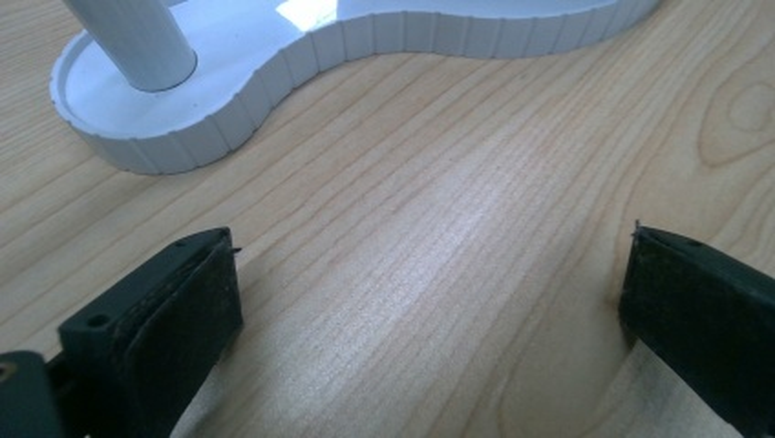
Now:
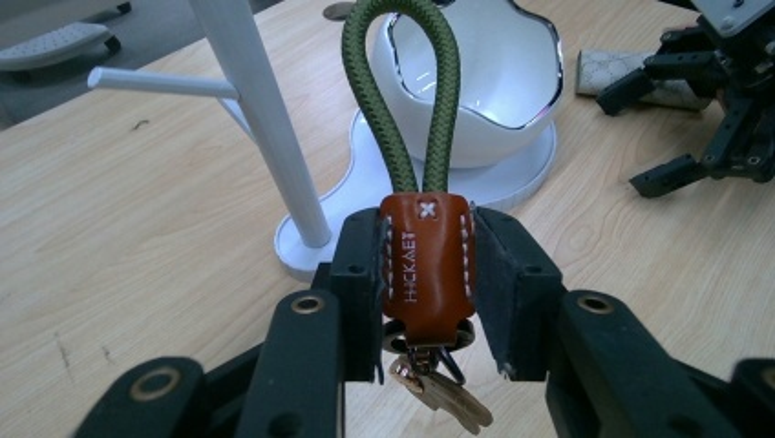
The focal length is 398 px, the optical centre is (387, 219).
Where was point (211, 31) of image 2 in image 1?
out of view
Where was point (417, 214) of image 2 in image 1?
moved
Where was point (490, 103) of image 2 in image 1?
out of view
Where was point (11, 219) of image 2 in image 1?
out of view
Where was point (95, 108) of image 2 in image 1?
out of view
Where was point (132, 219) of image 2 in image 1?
out of view
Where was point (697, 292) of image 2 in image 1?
out of view
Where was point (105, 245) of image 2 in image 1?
out of view
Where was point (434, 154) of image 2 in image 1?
moved
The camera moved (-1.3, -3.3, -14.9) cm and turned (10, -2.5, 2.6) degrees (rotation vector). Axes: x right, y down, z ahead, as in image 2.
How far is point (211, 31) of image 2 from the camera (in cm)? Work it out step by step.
In image 1: out of view, so can't triangulate
Estimated depth ≈ 15.1 cm
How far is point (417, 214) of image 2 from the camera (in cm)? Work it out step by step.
In image 1: it moved, so can't triangulate
Estimated depth ≈ 9.5 cm
